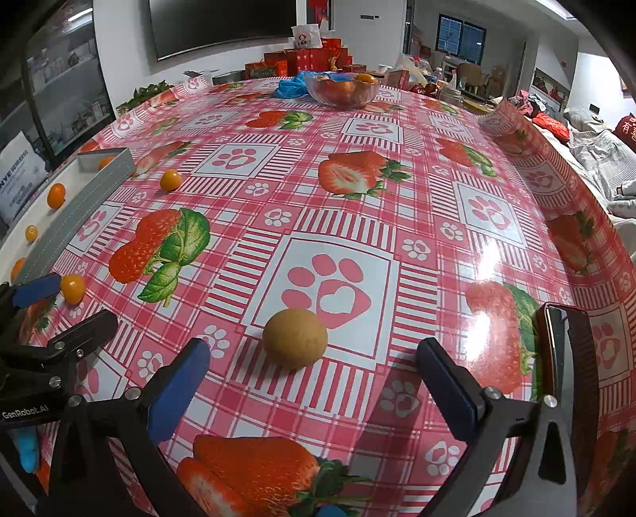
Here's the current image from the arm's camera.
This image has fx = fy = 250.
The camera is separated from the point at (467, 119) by 358 mm.
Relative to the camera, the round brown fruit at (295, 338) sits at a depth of 93 mm.
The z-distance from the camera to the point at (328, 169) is 206 mm.
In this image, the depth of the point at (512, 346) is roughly 108 mm.
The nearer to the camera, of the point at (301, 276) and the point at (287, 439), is the point at (287, 439).
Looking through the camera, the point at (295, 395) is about 101 mm away.
